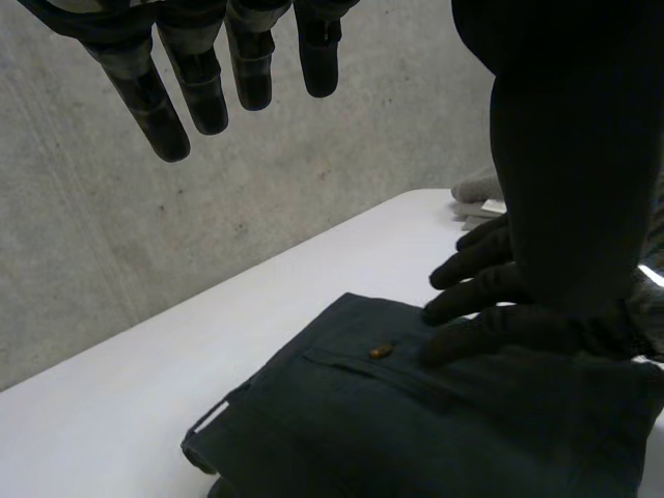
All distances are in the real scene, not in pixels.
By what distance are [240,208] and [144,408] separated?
0.387 metres

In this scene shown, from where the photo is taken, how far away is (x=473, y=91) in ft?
3.549

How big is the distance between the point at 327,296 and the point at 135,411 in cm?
25.1

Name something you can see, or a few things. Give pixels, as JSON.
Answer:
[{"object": "small brown button", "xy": [381, 352]}, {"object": "cloth", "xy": [415, 416]}]

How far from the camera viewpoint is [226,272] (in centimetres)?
70.8

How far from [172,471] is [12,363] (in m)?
0.374

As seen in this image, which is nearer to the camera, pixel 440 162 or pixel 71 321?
pixel 71 321

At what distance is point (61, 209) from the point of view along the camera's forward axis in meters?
0.547

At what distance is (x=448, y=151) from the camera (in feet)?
3.437

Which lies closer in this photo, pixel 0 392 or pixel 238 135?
pixel 0 392

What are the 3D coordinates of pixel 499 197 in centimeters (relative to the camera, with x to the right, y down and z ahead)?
(24.9, -8.2, 60.8)

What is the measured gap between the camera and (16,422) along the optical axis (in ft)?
1.454

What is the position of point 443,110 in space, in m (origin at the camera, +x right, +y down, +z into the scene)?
(0.276, -0.356, 1.016)

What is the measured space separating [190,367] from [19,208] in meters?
0.314

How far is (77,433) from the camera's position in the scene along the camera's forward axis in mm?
392

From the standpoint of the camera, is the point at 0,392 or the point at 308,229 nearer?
the point at 0,392

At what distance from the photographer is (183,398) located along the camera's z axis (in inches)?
15.72

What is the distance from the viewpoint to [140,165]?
60.2cm
